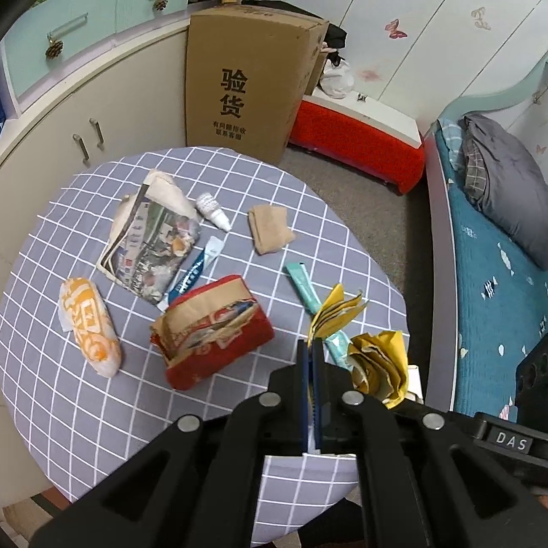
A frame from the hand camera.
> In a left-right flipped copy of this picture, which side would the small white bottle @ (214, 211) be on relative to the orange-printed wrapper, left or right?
left
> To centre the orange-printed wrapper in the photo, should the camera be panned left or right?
left
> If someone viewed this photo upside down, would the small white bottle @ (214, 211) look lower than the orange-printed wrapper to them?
yes
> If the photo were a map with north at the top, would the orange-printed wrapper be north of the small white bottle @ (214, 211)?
no
